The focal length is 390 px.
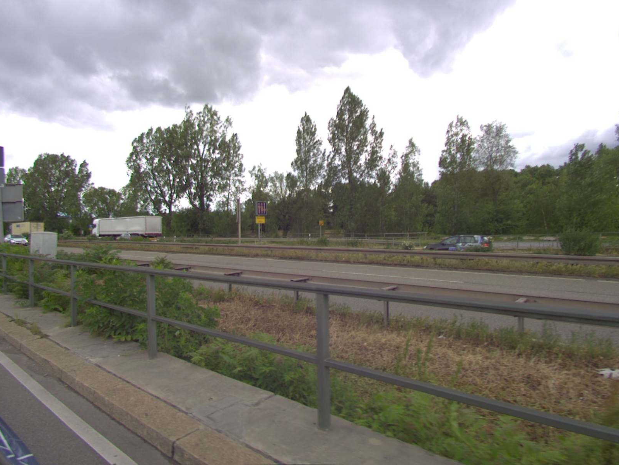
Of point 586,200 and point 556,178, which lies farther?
point 556,178

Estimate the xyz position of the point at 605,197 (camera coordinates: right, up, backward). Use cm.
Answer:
(2810, 320, -3744)

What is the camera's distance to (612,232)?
42.7m

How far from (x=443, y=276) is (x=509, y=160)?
34358 mm

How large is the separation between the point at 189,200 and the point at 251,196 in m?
12.7

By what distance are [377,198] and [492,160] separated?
1795 centimetres

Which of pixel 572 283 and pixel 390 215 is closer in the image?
pixel 572 283

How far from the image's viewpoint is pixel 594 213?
38.7 meters

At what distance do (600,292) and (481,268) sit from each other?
220 inches

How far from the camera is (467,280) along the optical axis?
13755 millimetres

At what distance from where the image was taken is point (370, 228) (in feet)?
187

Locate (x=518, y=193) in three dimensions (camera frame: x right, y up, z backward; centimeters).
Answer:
(2275, 416, -4264)

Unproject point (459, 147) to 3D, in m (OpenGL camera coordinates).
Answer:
(17.66, 9.69, -45.94)

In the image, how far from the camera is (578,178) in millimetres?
37918

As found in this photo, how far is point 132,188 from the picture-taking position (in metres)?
73.4

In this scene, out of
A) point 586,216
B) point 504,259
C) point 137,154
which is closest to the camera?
point 504,259

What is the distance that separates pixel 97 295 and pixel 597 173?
4389cm

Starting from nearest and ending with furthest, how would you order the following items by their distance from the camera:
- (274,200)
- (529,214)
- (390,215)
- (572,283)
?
(572,283) < (529,214) < (390,215) < (274,200)

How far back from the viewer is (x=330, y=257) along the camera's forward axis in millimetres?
21347

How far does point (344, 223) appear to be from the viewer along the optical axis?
59981 mm

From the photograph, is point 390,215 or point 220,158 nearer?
point 390,215

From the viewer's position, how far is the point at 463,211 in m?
46.1

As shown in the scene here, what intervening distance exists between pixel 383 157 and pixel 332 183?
295 inches
